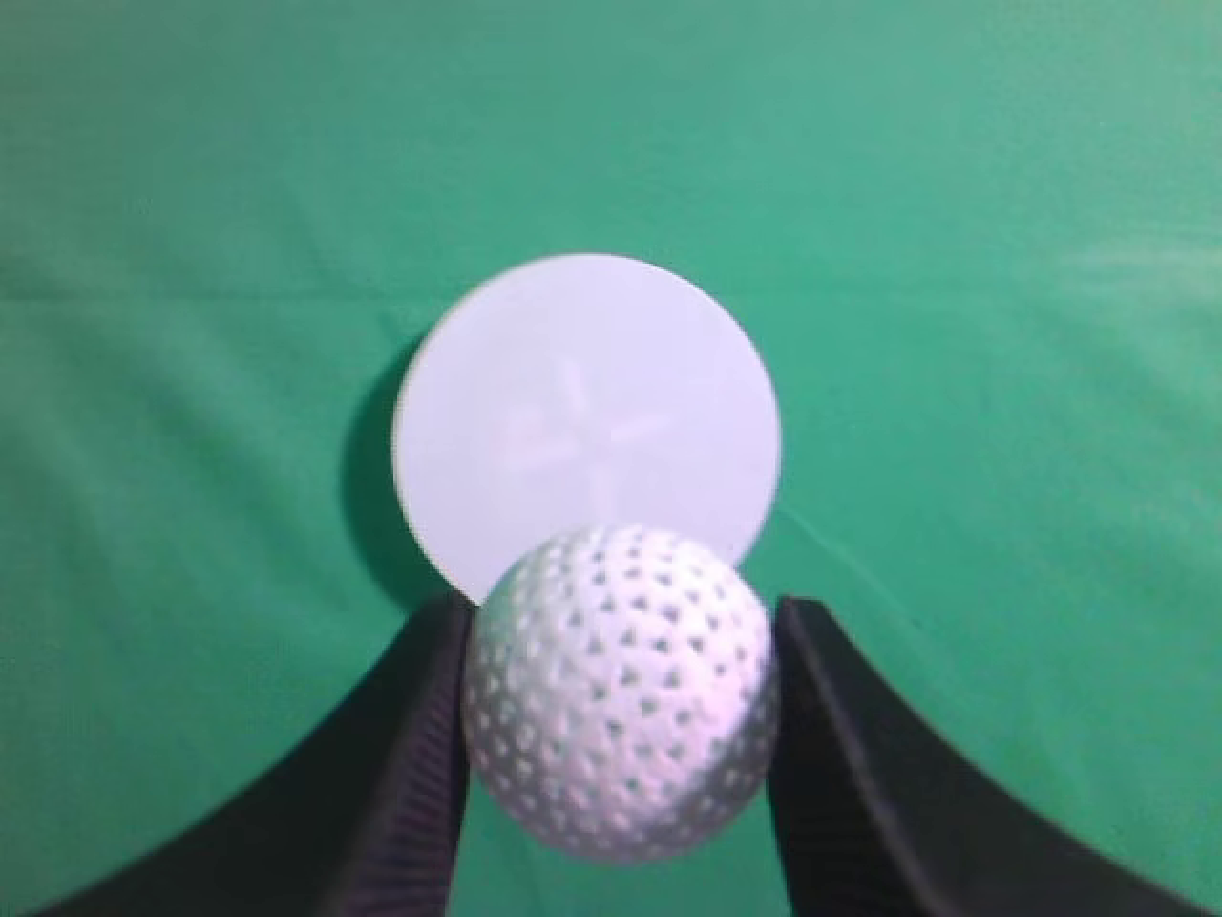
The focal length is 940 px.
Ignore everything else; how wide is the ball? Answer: ~3.4 centimeters
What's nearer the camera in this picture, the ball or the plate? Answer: the ball
